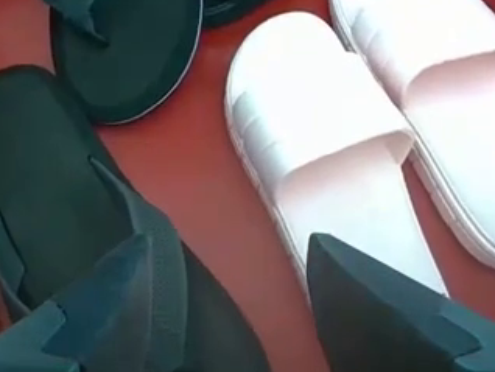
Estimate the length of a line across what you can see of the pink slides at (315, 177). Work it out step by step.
Physical size ≈ 9.9 cm
Edges: (264, 203), (411, 131)
Apparent size = √((411 - 264)² + (203 - 131)²) = 164 px
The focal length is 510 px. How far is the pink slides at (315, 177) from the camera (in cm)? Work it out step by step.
Distance from the camera = focal length · physical size / apparent size = 510 · 9.9 / 164 = 30.8 cm
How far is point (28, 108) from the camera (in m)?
0.331
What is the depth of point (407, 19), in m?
0.339
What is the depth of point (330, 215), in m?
0.316
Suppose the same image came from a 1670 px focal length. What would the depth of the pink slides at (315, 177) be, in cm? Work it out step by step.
Distance from the camera = focal length · physical size / apparent size = 1670 · 9.9 / 164 = 100.8 cm
